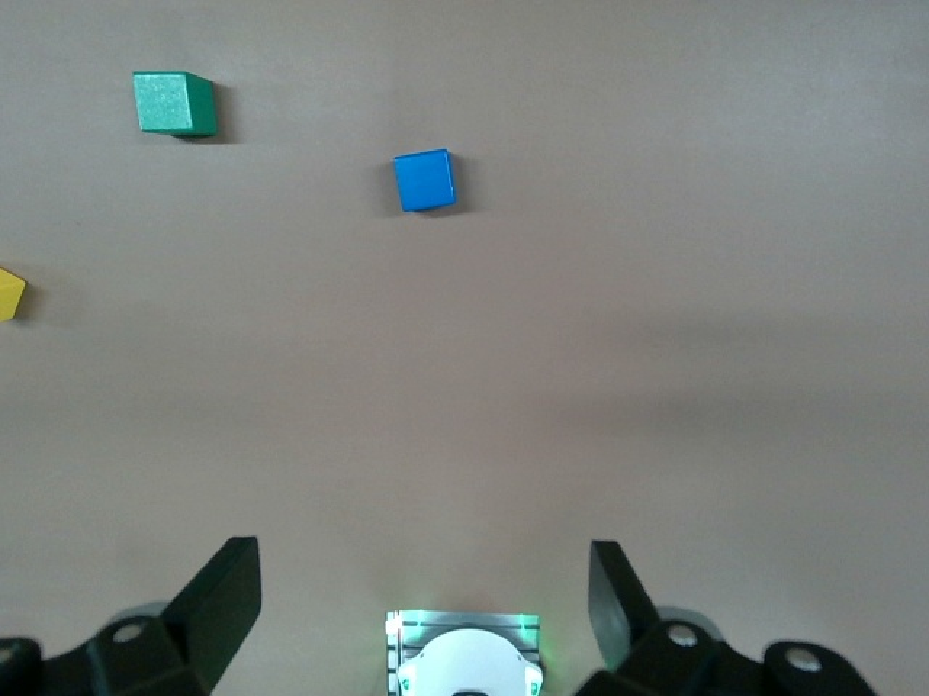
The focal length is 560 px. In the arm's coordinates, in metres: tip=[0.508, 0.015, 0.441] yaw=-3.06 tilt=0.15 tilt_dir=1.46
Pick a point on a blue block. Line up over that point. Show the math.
Blue block: at (424, 173)
Spot straight below the gripper: (465, 296)
Gap right in the image: about -0.034 m
Gap up in the image: about 0.121 m
Image right, in the arm's axes = (cos(yaw), sin(yaw)) = (cos(-3.06), sin(-3.06)) = (-0.997, -0.082)
Image up, in the arm's axes = (-sin(yaw), cos(yaw)) = (0.082, -0.997)
Move = gap right * image right + gap up * image up = -0.034 * (-0.997, -0.082) + 0.121 * (0.082, -0.997) = (0.044, -0.118) m
New position = tip + move = (0.508, 0.015) + (0.044, -0.118) = (0.552, -0.103) m
Distance to move = sqrt(0.044^2 + (-0.118)^2) = 0.126 m
Lined up before the move (within 0.02 m)? 0.126 >= 0.02, so no
